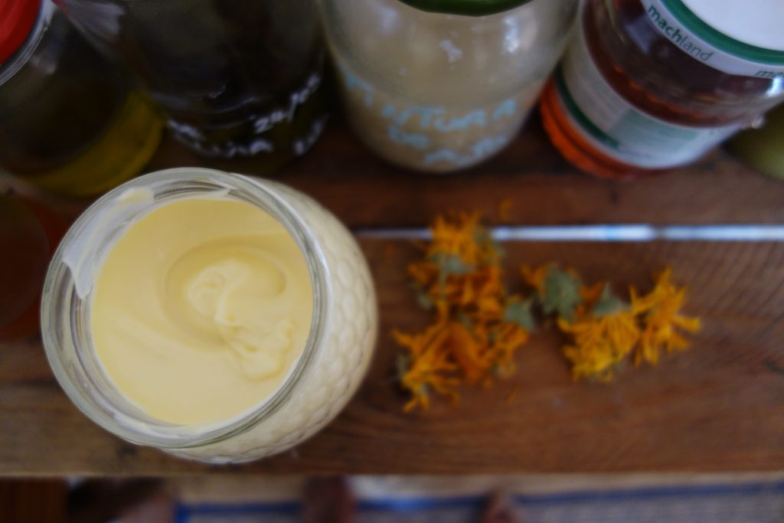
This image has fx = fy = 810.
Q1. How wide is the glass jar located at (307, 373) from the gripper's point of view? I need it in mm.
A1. 79

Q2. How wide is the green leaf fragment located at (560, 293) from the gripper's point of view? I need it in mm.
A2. 16

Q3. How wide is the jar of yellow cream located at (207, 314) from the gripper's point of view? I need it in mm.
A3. 71

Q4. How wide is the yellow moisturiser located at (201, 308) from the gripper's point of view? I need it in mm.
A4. 59

